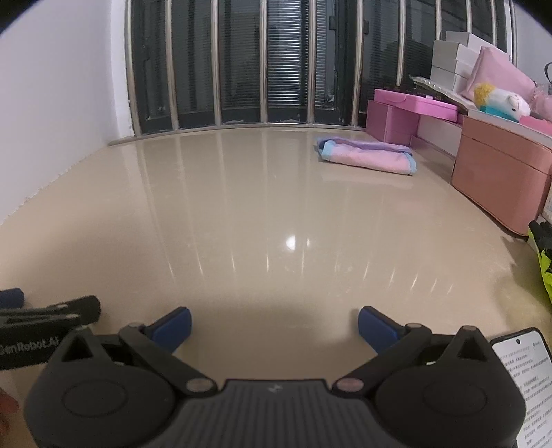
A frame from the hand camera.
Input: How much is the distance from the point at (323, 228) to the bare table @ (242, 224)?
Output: About 3.3 inches
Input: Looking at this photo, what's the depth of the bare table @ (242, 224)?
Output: About 10.5 inches
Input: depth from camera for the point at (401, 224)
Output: About 10.4 inches
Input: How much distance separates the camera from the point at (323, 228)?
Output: About 10.2 inches
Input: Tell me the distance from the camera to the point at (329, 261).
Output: About 8.6 inches
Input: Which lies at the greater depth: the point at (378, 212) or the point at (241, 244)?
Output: The point at (378, 212)
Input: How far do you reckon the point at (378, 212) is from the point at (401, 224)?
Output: About 1.3 inches
